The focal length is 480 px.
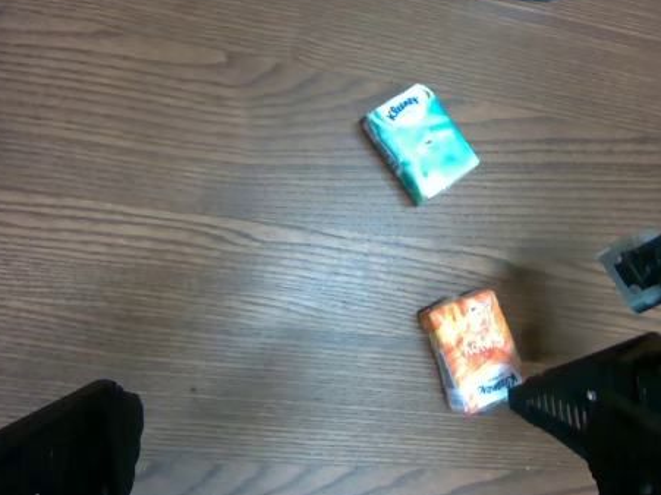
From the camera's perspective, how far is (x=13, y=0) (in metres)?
0.329

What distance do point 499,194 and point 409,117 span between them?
9.8 centimetres

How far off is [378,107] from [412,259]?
0.370 feet

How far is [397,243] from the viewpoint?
0.351 meters

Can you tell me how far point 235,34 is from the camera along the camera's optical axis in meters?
0.350

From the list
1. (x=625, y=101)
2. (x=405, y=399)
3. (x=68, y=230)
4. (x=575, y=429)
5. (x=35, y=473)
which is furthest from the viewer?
(x=625, y=101)

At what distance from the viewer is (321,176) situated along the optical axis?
0.348m

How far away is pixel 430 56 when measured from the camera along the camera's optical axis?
37.4cm

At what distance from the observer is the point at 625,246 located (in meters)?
0.251

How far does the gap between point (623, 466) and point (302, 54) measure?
0.340 m

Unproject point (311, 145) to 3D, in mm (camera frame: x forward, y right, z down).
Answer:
(349, -13, -75)

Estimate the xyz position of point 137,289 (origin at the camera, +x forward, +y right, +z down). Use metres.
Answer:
(0.320, -0.126, 0.027)

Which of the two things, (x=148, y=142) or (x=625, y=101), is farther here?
(x=625, y=101)

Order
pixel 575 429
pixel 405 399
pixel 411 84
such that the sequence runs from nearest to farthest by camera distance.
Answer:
pixel 575 429 < pixel 405 399 < pixel 411 84

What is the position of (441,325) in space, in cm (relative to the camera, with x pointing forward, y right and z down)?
(32.3, 7.7, 5.4)

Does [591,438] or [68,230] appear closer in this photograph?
[591,438]

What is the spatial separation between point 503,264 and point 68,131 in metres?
0.324

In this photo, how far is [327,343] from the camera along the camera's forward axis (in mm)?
335

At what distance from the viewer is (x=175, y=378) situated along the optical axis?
317 millimetres

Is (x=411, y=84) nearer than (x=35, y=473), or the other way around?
(x=35, y=473)

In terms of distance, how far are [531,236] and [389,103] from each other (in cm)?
15.5

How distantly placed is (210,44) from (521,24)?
0.256 m

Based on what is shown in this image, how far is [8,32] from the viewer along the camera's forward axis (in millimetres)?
326
